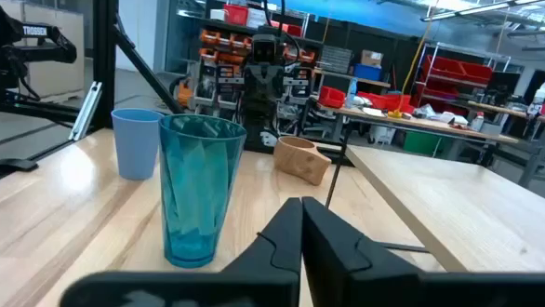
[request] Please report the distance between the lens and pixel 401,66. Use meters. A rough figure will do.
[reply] I'd say 4.78 meters.
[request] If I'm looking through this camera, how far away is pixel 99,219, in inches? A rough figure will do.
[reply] About 15 inches from the camera.
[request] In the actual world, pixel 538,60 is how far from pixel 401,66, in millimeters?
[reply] I get 2142 millimeters.
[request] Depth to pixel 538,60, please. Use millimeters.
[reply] Estimated at 4745 millimeters.
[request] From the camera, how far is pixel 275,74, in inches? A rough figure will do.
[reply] It's 22 inches away.
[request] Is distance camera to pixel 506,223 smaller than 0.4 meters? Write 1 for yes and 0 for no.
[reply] 1
